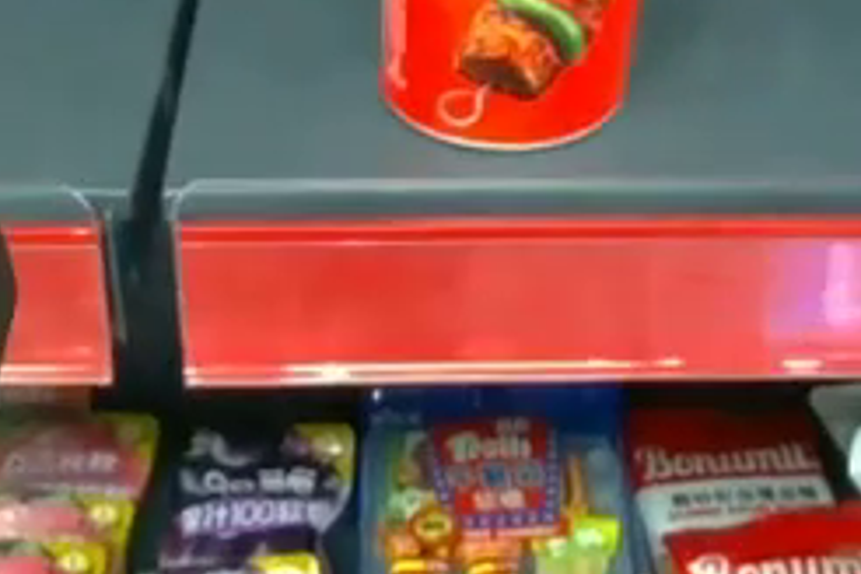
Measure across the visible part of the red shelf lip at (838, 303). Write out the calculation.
Actual size ~ 3.8 cm
Opposite edges: (838, 223), (838, 377)
Apparent size = 377 - 223 = 154 px
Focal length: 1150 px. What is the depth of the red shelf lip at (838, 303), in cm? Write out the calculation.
Distance from the camera = focal length * actual size / apparent size = 1150 * 3.8 / 154 = 28.4 cm
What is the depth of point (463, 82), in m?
0.276
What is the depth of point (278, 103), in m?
0.303
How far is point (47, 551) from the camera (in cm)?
63.1
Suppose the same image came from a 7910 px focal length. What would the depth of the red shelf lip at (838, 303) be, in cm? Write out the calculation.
Distance from the camera = focal length * actual size / apparent size = 7910 * 3.8 / 154 = 195.2 cm
